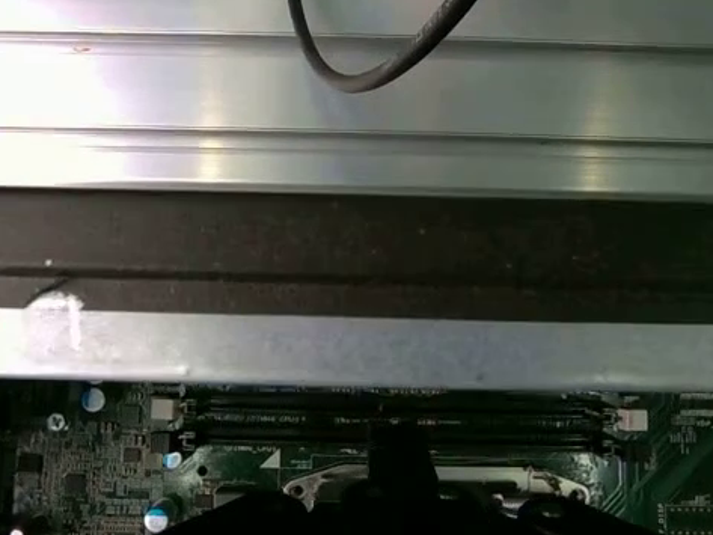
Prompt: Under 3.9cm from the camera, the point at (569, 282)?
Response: No

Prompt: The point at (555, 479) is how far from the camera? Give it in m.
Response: 0.203m

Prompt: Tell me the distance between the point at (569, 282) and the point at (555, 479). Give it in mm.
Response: 168mm

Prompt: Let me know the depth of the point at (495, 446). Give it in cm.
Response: 20.5cm

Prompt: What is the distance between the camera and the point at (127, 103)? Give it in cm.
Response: 24.4cm

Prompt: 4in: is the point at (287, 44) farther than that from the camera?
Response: Yes

